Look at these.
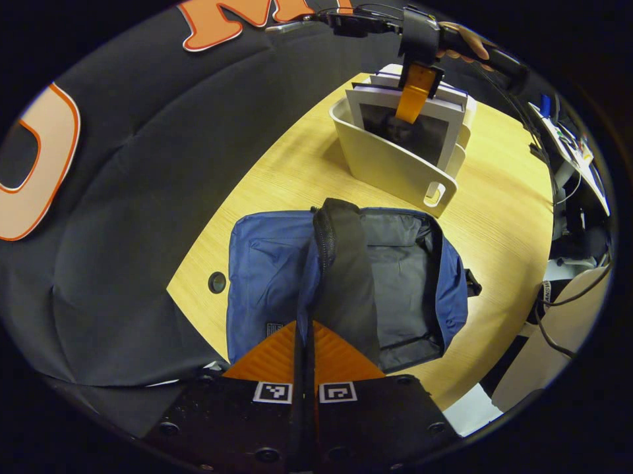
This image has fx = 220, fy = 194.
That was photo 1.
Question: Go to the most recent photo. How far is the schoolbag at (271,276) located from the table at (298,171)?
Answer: about 12.1 inches

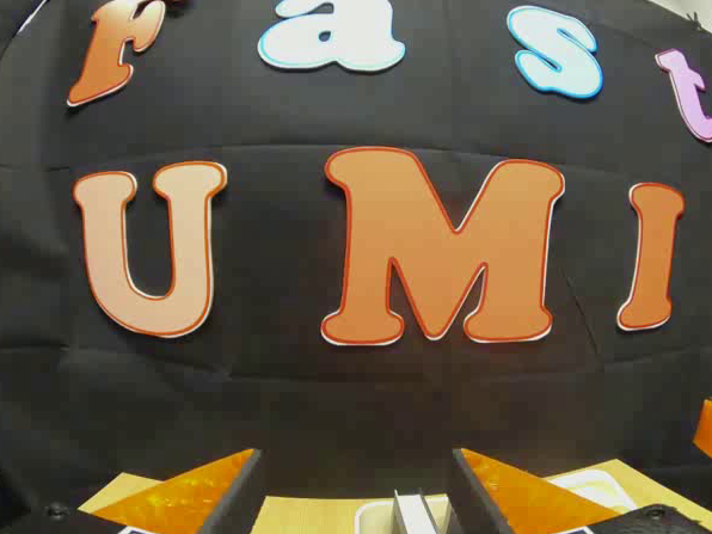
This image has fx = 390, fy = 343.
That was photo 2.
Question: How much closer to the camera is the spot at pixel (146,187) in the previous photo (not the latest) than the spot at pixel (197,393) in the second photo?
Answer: 12.2 inches

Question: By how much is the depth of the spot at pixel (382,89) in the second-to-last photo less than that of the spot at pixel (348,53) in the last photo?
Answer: 13.0 inches

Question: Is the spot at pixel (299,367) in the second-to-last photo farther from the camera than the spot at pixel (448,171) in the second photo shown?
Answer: nope

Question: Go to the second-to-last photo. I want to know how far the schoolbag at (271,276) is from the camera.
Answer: about 12.5 inches

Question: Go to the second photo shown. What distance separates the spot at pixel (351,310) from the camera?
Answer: about 22.4 inches

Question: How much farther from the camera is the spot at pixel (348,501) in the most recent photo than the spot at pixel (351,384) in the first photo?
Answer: 21.3 inches

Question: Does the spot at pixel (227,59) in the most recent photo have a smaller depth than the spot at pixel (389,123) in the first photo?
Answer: nope

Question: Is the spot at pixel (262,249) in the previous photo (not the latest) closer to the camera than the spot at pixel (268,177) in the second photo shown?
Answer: yep

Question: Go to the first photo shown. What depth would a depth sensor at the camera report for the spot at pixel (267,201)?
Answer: about 18.8 inches

